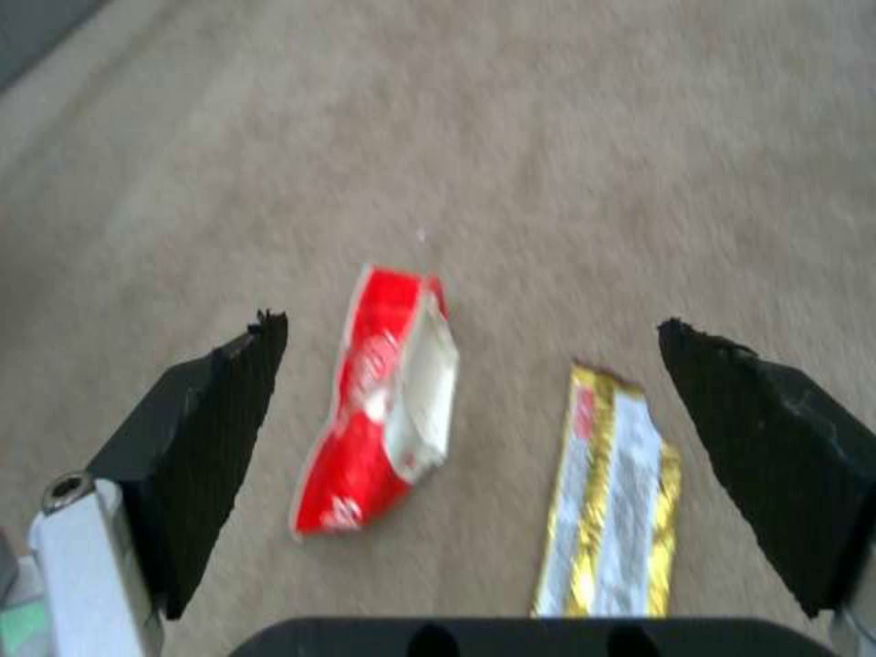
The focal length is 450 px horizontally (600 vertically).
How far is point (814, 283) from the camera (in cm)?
34.5
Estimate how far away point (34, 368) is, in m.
0.391
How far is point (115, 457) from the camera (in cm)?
7.3
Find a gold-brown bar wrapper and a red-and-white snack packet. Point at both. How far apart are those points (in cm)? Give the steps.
Gold-brown bar wrapper: pixel (606, 511), depth ≈ 27.3 cm
Red-and-white snack packet: pixel (373, 410), depth ≈ 29.5 cm
Difference across the image ≈ 15.3 cm
Depth difference = 29.5 - 27.3 = 2.2 cm
Straight-line distance = sqrt(difference across the image^2 + depth difference^2) = sqrt(15.3^2 + 2.2^2) = 15.5 cm
